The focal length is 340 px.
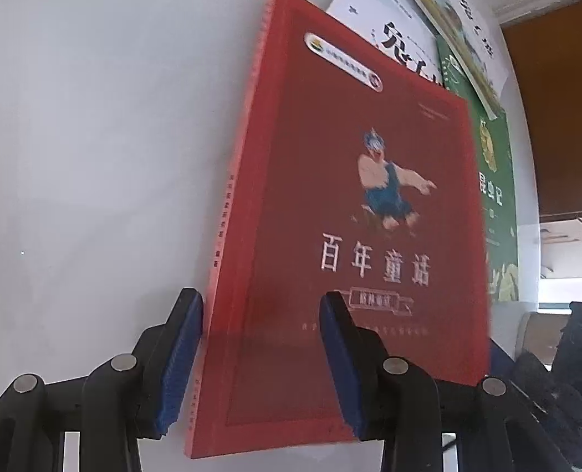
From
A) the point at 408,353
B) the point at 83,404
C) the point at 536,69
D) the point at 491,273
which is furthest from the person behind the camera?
the point at 536,69

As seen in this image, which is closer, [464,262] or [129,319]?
[129,319]

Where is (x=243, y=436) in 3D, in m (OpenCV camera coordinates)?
(-0.017, 0.081, 0.119)

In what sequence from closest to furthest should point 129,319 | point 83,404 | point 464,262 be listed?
point 83,404 < point 129,319 < point 464,262

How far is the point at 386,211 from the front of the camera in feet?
0.559

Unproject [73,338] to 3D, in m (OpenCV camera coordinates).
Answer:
(-0.077, 0.039, 0.101)

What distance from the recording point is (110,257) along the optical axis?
11.1cm

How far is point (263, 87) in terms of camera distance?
139mm

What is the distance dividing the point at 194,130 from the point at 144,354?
9.0 cm

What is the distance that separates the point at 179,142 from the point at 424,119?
15.5cm

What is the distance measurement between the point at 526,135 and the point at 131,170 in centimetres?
53.2

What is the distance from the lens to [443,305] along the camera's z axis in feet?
0.613

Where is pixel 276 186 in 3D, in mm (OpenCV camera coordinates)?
(-6, -20, 137)

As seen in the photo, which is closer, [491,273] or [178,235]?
[178,235]

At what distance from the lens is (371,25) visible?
0.665 ft

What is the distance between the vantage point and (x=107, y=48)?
0.356 ft

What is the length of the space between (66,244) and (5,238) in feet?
0.079

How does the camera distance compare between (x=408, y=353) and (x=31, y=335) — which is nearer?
(x=31, y=335)

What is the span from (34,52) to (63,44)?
1.3cm

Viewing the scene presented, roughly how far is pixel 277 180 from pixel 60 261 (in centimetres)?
9.0

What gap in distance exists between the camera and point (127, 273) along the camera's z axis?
11.4 centimetres

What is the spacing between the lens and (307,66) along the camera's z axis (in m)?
0.152

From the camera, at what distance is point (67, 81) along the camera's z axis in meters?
0.100
